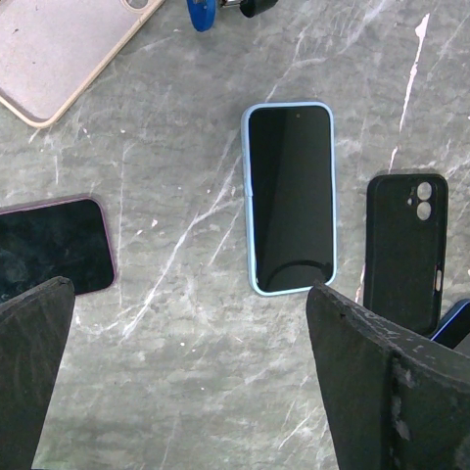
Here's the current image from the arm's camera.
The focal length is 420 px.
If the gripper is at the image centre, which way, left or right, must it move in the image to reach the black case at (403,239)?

right

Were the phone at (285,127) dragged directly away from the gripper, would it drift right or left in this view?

right

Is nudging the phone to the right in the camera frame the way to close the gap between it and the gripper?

no

